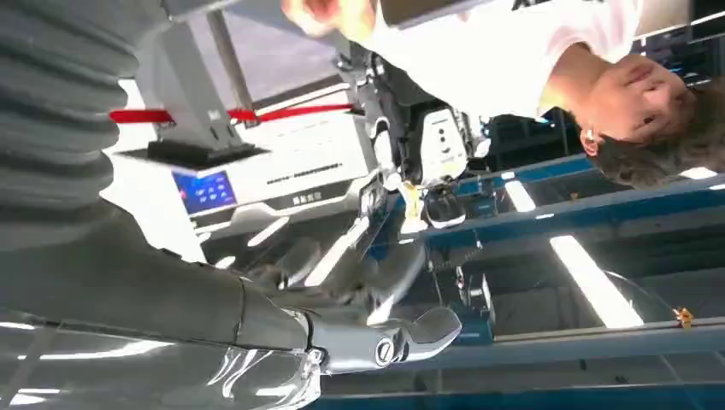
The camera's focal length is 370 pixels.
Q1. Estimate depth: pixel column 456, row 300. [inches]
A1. About 83.5 inches.

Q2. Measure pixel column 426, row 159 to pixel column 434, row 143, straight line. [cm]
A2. About 8.6 centimeters.

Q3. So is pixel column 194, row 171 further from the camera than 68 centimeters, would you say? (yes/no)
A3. Yes.

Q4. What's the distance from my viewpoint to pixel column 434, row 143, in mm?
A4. About 1830 millimeters.

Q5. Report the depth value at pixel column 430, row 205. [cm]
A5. About 200.2 centimeters.

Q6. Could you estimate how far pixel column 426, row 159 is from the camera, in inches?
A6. About 72.5 inches.

